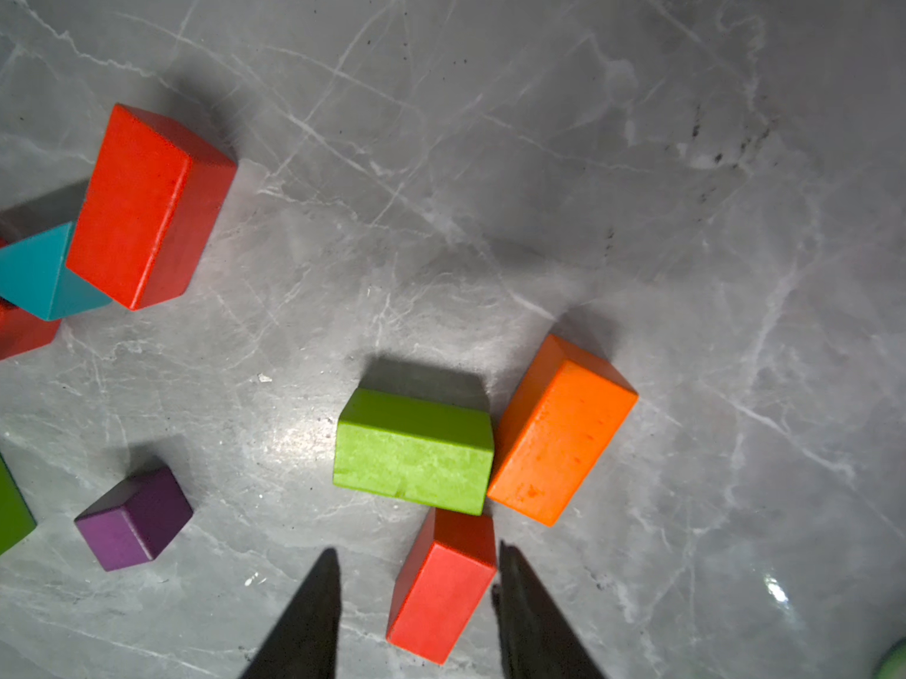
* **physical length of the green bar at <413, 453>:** 61 millimeters
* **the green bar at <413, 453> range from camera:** 154 millimeters
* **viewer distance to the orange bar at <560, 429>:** 144 millimeters
